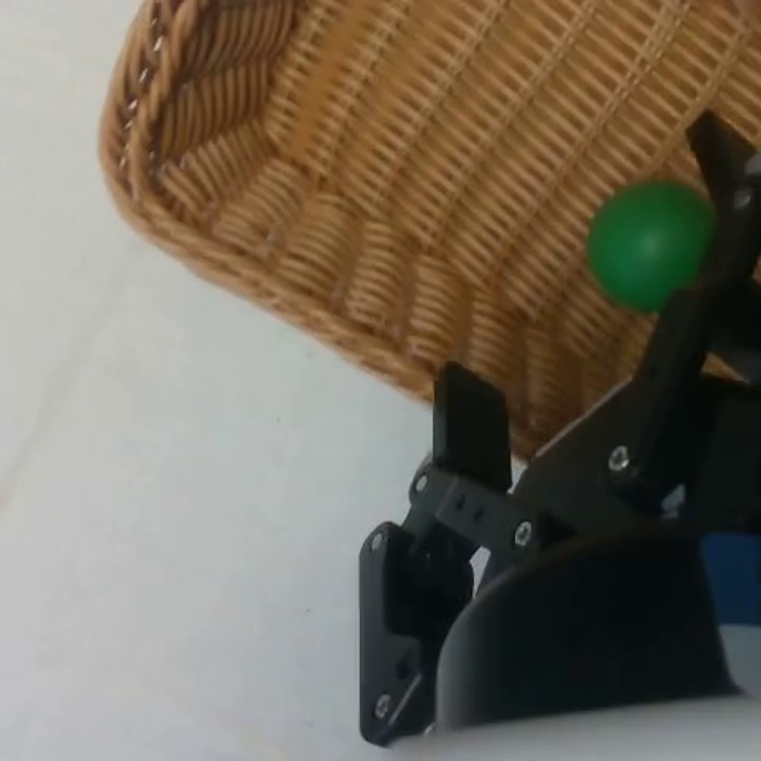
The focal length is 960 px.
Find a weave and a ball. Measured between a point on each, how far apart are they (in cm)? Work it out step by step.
Weave: at (359, 157), depth ~ 34.3 cm
Ball: at (650, 241), depth ~ 30.8 cm
Difference in the image plane ~ 10.3 cm
Depth difference = 34.3 - 30.8 = 3.5 cm
Distance = sqrt(difference in the image plane**2 + depth difference**2) = sqrt(10.3**2 + 3.5**2) = 10.9 cm
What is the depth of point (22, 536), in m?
0.450
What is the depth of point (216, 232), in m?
0.313
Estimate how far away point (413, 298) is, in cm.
34.0
